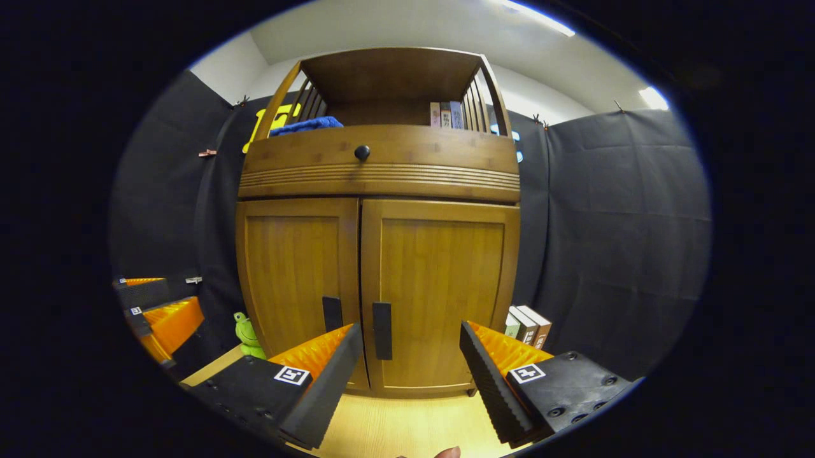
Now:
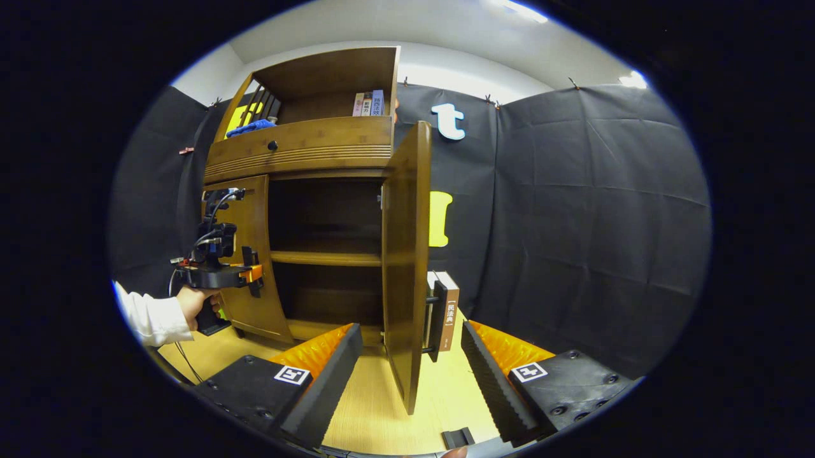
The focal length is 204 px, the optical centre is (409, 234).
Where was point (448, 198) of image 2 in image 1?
hidden
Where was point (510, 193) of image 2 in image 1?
[565, 219]
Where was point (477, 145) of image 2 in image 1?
[532, 169]
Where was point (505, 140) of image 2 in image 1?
[557, 163]
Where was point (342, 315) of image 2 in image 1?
hidden
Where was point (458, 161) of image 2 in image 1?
hidden
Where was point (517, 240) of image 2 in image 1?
[572, 266]
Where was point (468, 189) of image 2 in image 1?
[528, 216]
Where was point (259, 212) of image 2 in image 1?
[340, 250]
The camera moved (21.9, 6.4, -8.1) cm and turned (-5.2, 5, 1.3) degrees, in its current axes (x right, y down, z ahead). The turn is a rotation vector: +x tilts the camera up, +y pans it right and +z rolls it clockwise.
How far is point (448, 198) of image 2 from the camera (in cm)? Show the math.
In image 1: hidden, so can't triangulate
Depth by eye ≈ 111.6 cm
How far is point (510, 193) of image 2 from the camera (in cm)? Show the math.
In image 1: (565, 219)
Lens distortion: too large to triangulate
Depth by eye ≈ 104.7 cm
